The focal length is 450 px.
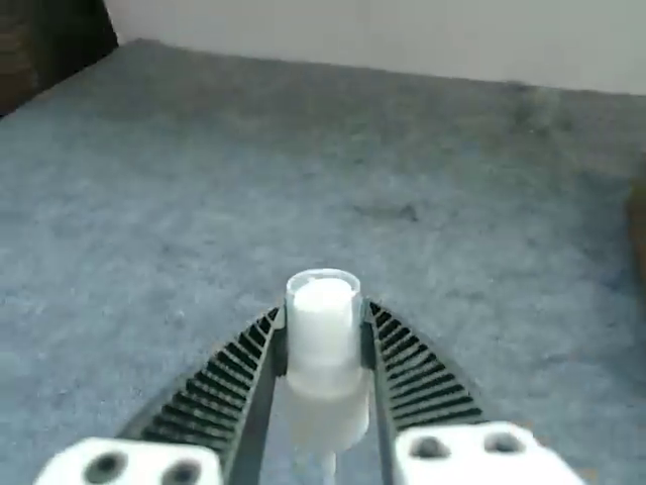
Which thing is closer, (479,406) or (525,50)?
(479,406)

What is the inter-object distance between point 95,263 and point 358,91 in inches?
10.46

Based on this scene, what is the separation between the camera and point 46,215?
1.090 ft

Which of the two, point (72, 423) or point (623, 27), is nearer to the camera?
point (72, 423)

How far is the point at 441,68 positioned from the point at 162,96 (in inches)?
10.67

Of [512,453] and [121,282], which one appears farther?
[121,282]

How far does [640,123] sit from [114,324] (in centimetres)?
39.4

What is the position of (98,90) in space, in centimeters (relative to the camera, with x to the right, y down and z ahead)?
(-22.9, -15.6, 46.5)

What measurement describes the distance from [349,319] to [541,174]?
0.820 ft

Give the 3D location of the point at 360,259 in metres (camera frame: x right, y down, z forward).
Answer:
(0.023, 0.009, 0.275)

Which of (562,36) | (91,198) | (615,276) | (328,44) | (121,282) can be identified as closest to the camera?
(615,276)

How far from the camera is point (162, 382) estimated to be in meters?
0.230

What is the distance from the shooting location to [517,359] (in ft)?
0.725

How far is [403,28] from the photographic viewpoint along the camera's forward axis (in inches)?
16.67

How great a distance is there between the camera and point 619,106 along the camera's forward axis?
0.363 meters

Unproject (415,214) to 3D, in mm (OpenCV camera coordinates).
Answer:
(60, -19, 298)

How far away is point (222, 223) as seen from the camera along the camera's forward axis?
30.9 centimetres

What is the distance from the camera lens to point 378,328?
0.384 ft

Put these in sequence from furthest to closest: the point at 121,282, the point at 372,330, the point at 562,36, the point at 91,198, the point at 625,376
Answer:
the point at 562,36
the point at 91,198
the point at 121,282
the point at 625,376
the point at 372,330

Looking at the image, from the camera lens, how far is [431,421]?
3.32 inches

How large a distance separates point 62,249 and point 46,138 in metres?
0.158

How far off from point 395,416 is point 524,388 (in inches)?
5.97

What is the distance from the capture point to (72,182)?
1.174ft
